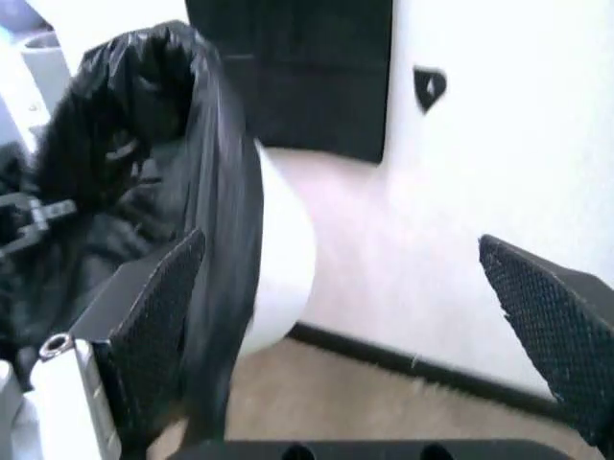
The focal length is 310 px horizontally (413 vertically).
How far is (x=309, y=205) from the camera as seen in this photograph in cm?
61.7

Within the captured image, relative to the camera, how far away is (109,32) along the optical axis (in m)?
0.61

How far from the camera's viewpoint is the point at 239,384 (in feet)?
2.45

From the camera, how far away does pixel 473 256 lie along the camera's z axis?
53.8cm

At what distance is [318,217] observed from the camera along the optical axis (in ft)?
2.04

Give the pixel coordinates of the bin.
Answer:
(283, 264)
